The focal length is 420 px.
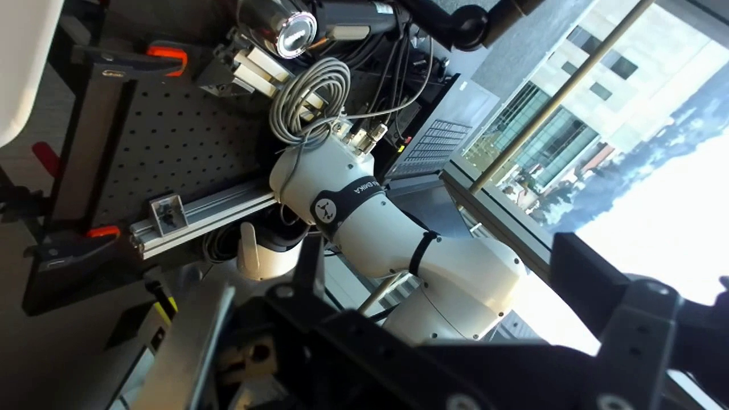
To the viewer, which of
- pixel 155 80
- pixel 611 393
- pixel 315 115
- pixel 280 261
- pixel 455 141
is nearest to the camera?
pixel 611 393

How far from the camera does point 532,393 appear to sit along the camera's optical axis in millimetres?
85

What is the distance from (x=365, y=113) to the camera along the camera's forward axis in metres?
0.714

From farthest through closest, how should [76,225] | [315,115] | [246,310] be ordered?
[315,115]
[76,225]
[246,310]

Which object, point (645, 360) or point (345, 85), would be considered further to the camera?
point (345, 85)

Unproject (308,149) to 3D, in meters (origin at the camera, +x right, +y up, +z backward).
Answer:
(-0.085, 0.086, -0.644)

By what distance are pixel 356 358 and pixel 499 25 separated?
1.072 ft

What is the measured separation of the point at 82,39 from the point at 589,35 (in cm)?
320.2

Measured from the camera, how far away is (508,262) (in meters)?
0.616

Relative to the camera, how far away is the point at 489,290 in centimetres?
59.8

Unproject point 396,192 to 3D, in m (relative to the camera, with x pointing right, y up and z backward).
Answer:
(0.081, 0.032, -1.025)

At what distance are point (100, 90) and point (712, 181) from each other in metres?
3.285

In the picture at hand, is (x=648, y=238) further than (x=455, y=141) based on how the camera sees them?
Yes

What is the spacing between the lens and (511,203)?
2237 mm

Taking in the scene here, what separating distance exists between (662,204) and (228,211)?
3.042 meters

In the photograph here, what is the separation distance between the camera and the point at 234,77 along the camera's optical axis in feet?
1.501

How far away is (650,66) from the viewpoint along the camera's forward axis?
9.209 feet

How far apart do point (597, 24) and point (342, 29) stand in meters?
2.937

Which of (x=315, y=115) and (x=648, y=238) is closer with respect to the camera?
(x=315, y=115)

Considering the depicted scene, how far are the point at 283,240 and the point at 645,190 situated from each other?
2.885 meters

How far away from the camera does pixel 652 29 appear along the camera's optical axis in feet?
9.167

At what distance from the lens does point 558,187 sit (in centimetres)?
314.5

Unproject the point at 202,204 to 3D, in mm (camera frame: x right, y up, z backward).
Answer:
(-247, 2, -641)
